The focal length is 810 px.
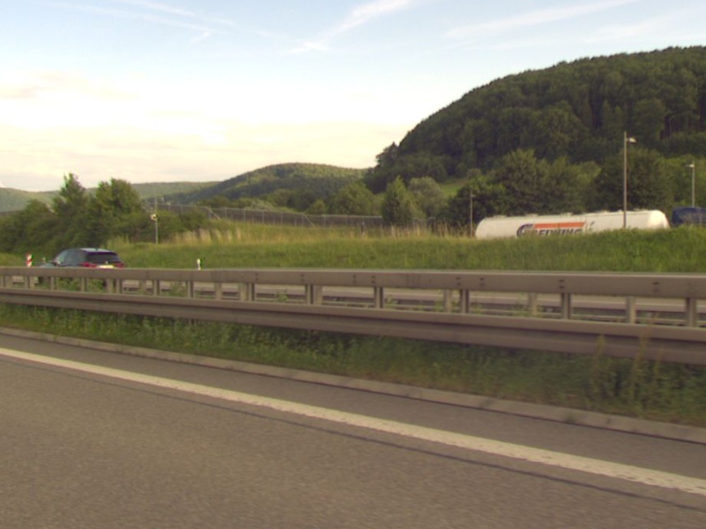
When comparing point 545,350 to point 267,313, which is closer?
point 545,350

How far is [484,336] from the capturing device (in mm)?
8165

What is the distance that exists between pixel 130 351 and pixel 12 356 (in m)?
1.72

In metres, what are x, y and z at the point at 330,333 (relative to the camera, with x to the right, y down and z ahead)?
(-0.26, 0.84, 10.28)

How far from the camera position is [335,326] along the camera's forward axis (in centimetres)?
983

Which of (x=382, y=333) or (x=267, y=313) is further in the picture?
(x=267, y=313)

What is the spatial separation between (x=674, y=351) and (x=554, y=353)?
5.47 ft

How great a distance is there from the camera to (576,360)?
775 centimetres

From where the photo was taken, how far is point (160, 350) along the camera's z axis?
39.8 feet

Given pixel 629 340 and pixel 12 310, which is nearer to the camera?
pixel 629 340

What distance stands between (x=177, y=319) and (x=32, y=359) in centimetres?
220

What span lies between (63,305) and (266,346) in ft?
19.5

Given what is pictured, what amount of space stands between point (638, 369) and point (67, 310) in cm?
1161

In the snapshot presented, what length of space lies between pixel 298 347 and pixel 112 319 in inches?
203

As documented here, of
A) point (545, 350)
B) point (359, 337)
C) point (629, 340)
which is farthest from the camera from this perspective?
point (359, 337)

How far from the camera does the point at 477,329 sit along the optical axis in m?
8.23

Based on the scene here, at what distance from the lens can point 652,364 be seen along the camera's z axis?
22.5 ft

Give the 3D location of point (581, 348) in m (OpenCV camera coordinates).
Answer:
(2.09, 0.75, 7.23)

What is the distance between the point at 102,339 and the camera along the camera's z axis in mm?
13648

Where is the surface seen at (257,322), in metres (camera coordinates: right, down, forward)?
(-1.24, 0.75, 10.98)

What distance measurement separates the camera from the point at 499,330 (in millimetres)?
8037

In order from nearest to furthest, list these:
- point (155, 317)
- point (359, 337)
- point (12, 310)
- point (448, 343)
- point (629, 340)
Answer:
point (629, 340), point (448, 343), point (359, 337), point (155, 317), point (12, 310)

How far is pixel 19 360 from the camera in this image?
12.1 m
